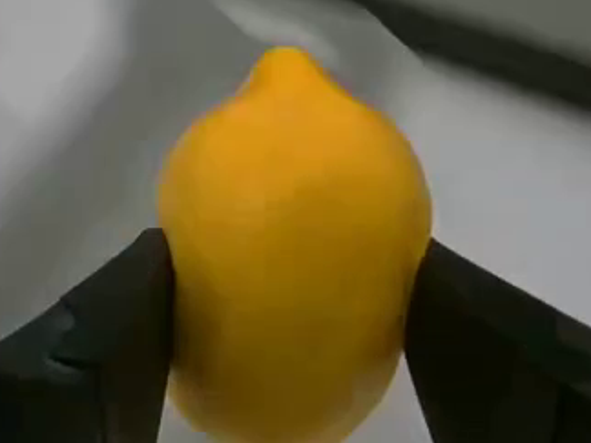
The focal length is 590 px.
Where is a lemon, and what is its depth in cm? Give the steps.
Pixel: (294, 195)
Opposite edges: (172, 253), (422, 253)
Size in the image = 422 − 172 = 250 px
True size ≈ 3.9 cm
Distance from the camera = focal length × true size ÷ size in the image = 590 × 3.9 ÷ 250 = 9.2 cm
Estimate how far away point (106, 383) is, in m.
0.060
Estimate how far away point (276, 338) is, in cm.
8.6
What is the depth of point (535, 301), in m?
0.078
